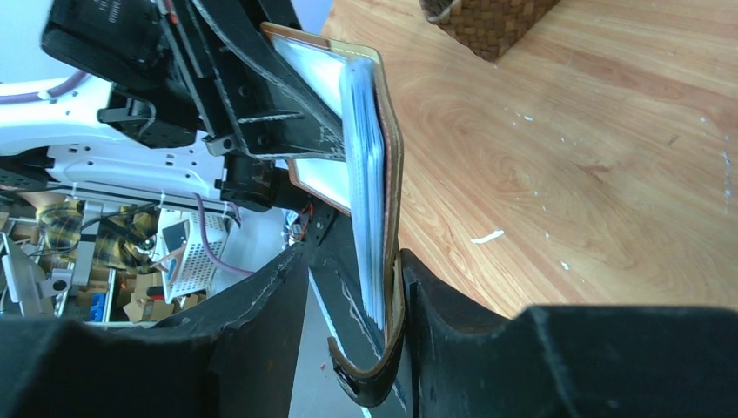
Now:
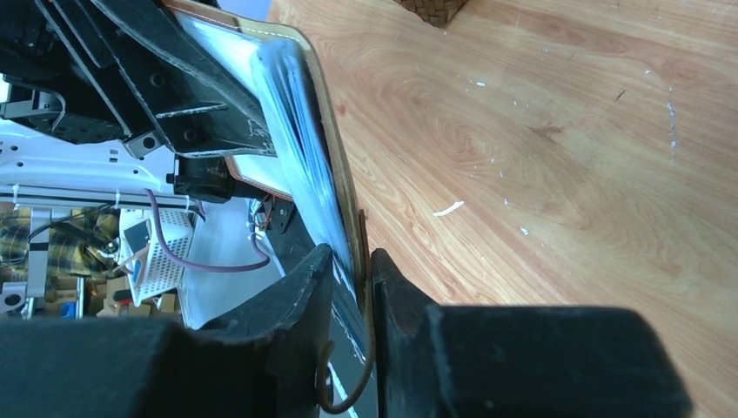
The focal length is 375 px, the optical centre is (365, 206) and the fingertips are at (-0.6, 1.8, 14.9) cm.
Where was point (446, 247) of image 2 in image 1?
[483, 274]
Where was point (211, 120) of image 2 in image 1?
[285, 127]
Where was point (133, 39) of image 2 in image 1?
[235, 55]
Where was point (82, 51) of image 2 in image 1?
[189, 63]
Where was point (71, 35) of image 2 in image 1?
[184, 50]
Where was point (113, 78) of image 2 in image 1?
[208, 88]
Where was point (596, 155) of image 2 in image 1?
[644, 197]
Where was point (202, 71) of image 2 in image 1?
[288, 84]
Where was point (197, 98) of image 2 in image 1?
[276, 108]
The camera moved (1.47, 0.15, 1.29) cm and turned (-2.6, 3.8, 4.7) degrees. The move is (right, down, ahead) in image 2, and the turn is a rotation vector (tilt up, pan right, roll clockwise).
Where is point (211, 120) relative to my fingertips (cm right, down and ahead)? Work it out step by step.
Match in image 1: (285, 127)
Lens distortion: small
Corrected for the turn = (285, 127) rotated by (2.6, -3.8, -4.7) degrees = (250, 116)
Shift in x = 250 - 211 = 39 px
Pixels from centre = 250 - 365 = -115 px
Depth = (focal length × move right - pixels from centre × move ahead) / shift = (375 × 1.47 - (-115) × 1.29) / 39 = (551.25 - (-148.35)) / 39 = 699.6 / 39 = 17.9 cm
Right of the camera = (x - centre x) × depth / focal length = (211 - 365) × 17.9 / 375 = -7.4 cm
Down from the camera = (y - centre y) × depth / focal length = (120 - 206) × 17.9 / 375 = -4.1 cm
From the fingertips = (right, down, depth) - fingertips = (-7.4, -4.1, 17.9) - (-0.6, 1.8, 14.9) = (-6.8, -5.9, 3.0) cm
Is that point where the fingertips would close? no
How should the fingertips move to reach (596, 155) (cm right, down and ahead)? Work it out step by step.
Match in image 1: (644, 197)
Lens distortion: small
Corrected for the turn = (644, 197) rotated by (2.6, -3.8, -4.7) degrees = (606, 160)
Shift in x = 606 - 596 = 10 px
Pixels from centre = 606 - 365 = 241 px
Depth = (focal length × move right - pixels from centre × move ahead) / shift = (375 × 1.47 - 241 × 1.29) / 10 = (551.25 - 310.89) / 10 = 240.36 / 10 = 24.0 cm
Right of the camera ≈ 15.0 cm
Down from the camera ≈ -3.3 cm
From the fingertips = (right, down, depth) - fingertips = (15.0, -3.3, 24.0) - (-0.6, 1.8, 14.9) = (15.6, -5.1, 9.1) cm
Is that point where the fingertips would close? no
